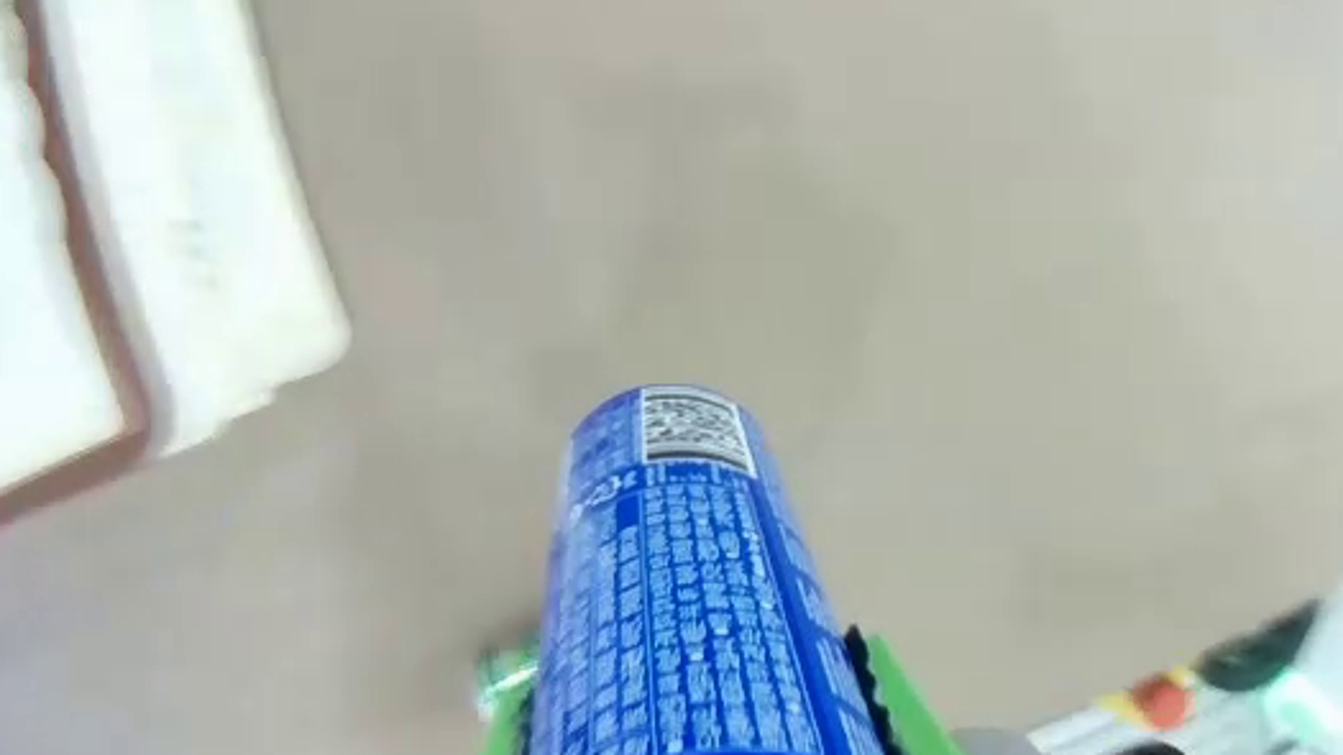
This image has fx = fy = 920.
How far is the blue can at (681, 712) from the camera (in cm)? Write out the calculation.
Physical size ≈ 4.3 cm
Opposite edges: (533, 712), (871, 712)
Size in pixels = 871 − 533 = 338 px
Depth = focal length × physical size ÷ size in pixels = 920 × 4.3 ÷ 338 = 11.7 cm
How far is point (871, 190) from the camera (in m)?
0.445
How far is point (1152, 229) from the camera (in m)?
0.467
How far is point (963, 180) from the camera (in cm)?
44.8
